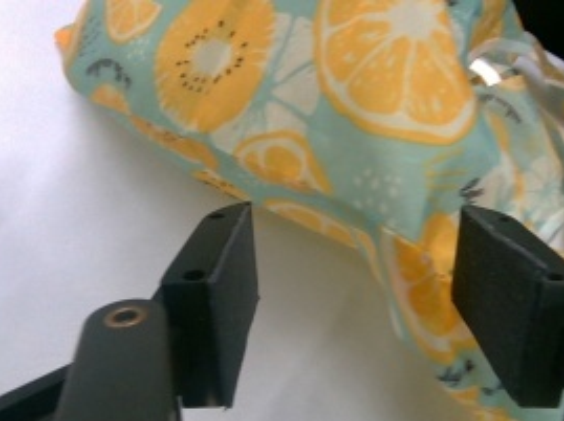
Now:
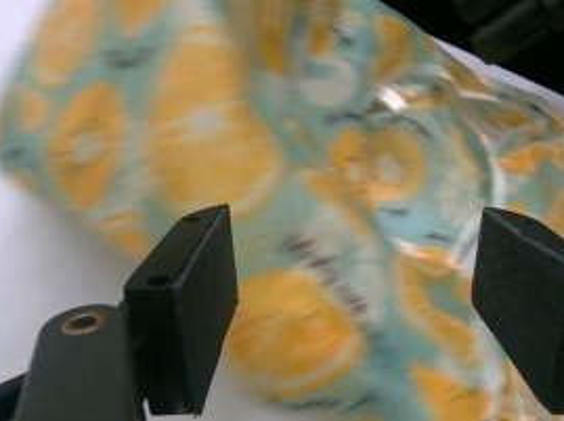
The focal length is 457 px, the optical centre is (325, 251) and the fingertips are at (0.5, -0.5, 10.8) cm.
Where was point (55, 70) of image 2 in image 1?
out of view
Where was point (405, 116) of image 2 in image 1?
[496, 94]
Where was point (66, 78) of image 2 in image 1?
out of view
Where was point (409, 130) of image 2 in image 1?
[497, 111]
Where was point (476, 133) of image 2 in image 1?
[557, 127]
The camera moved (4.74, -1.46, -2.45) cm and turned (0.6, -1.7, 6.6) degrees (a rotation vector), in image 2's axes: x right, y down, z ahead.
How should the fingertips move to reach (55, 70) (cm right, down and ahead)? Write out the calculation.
In image 1: out of view, so can't triangulate
Estimated depth ≈ 18.6 cm
Right of the camera ≈ -11.1 cm
Down from the camera ≈ -7.5 cm
From the fingertips = (right, down, depth) − fingertips = (-11.1, -7.5, 18.6) − (0.5, -0.5, 10.8) = (-11.6, -7.0, 7.8) cm
Between the fingers? no
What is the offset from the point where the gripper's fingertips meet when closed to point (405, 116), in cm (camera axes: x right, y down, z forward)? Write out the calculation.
In image 1: (496, 94)
Lens distortion: small
Without the rotation = (496, 94) rotated by (-0.6, 1.7, -6.6) degrees = (492, 78)
Parallax in x = 492 − 405 = 87 px
Pixels from centre = 492 − 325 = 167 px
Depth = (focal length × move right − pixels from centre × move ahead) ÷ parallax = (457 × 4.74 − 167 × (-2.45)) ÷ 87 = (2166.18 − (-409.15)) ÷ 87 = 2575.33 ÷ 87 = 29.6 cm
Right of the camera ≈ 5.3 cm
Down from the camera ≈ -8.9 cm
From the fingertips = (right, down, depth) − fingertips = (5.3, -8.9, 29.6) − (0.5, -0.5, 10.8) = (4.8, -8.4, 18.8) cm
Between the fingers? no
